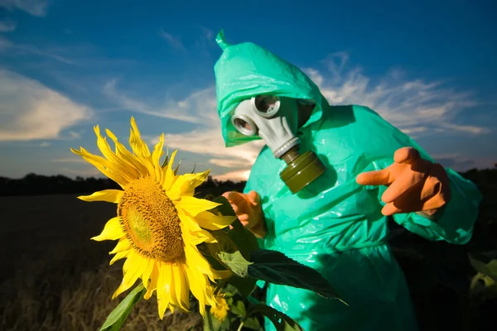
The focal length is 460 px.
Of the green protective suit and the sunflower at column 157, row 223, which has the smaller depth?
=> The nearer one is the sunflower.
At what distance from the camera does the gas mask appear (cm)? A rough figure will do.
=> It's about 112 cm away.
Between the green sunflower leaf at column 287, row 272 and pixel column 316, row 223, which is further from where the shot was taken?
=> Pixel column 316, row 223, I'd say.
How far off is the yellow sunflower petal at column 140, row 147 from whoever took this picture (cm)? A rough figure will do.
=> I'd say 68 cm.
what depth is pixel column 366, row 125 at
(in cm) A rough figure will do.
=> About 118 cm.
